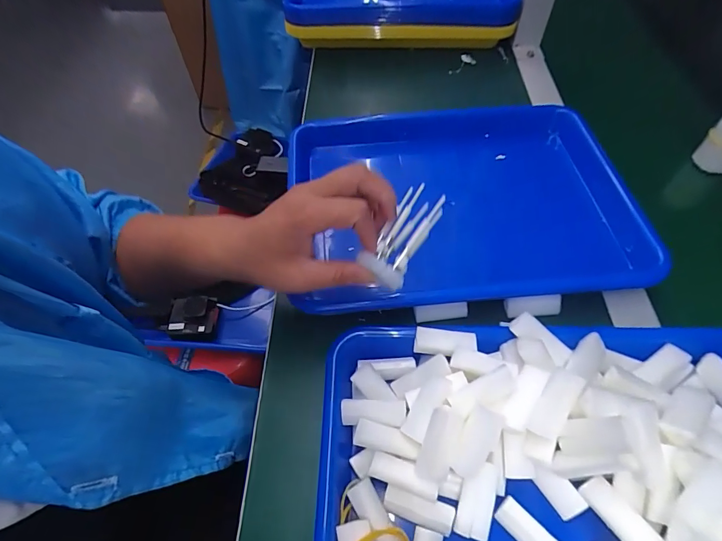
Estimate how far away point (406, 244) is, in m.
0.281
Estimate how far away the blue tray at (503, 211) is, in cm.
41.6
